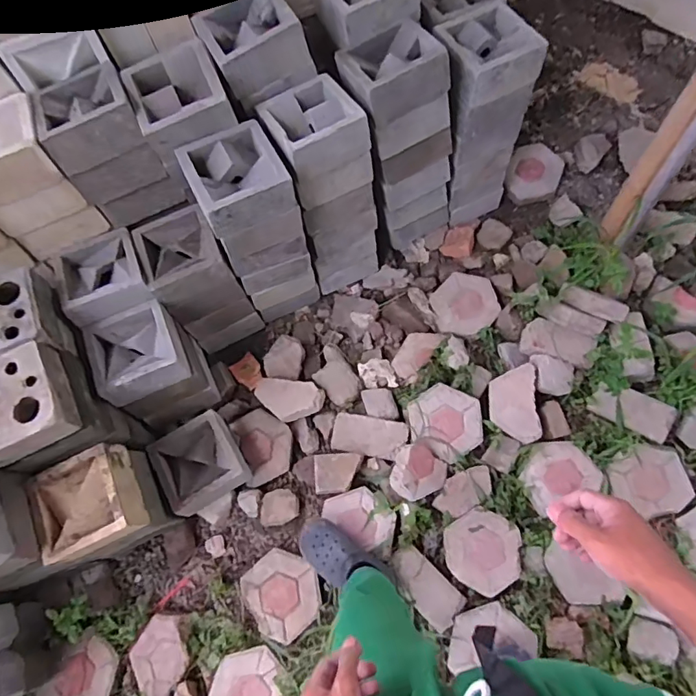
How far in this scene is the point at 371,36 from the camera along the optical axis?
1.179m

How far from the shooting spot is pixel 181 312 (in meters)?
1.346

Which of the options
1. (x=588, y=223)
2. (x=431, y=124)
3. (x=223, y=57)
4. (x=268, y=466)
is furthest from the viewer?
(x=588, y=223)

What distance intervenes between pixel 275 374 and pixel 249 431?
0.183 m

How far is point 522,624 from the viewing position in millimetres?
1242

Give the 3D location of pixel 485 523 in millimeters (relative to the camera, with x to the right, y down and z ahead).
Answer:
(367, 469, 1342)

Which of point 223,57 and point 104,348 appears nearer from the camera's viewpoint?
point 223,57

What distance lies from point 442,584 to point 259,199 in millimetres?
1054

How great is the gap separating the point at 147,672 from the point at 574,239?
5.655 ft

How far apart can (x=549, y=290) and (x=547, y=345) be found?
177 mm

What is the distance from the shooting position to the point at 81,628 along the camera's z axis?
4.155ft

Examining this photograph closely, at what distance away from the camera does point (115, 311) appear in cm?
124.6

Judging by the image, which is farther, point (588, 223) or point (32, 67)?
point (588, 223)

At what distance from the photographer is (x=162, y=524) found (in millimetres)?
1249

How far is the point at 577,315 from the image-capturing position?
57.83 inches

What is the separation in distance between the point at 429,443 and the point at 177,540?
0.735 meters

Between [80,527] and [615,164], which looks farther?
[615,164]

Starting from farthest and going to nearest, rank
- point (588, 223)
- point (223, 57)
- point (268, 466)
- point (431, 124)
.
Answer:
point (588, 223) > point (268, 466) > point (431, 124) > point (223, 57)

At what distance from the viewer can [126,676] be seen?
1264 millimetres

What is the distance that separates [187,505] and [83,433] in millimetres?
339

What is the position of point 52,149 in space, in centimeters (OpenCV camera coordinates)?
(-61.7, -41.4, 104.6)

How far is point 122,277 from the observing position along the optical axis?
1.256 metres

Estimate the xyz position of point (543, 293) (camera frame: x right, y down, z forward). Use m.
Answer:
(0.581, -0.161, 1.493)
